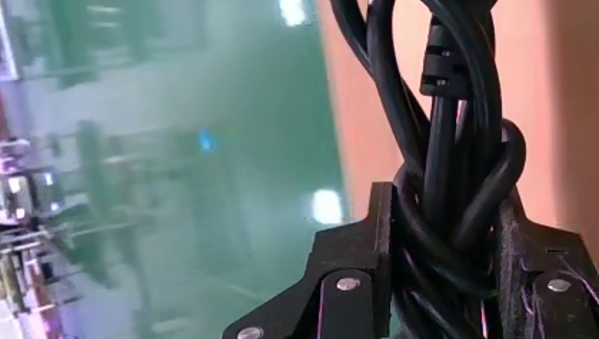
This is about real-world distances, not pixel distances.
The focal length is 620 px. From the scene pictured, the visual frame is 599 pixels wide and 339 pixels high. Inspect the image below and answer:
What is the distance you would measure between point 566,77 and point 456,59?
98 mm

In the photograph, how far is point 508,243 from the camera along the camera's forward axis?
13.6 centimetres

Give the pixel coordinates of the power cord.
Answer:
(446, 208)

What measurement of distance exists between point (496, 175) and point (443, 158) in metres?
0.013

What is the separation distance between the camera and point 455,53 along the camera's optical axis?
140 mm

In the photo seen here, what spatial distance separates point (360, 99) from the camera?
35.6cm

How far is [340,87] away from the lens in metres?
0.365

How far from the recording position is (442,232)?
151 millimetres

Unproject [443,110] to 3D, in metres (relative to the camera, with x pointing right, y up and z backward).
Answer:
(0.034, 0.014, -0.145)

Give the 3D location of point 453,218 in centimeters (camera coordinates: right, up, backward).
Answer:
(3.9, -1.2, -15.1)

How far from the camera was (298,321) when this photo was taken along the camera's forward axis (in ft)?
0.380

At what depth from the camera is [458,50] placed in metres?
0.139

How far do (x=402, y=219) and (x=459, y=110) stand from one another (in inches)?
1.17

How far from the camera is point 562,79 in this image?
8.54 inches
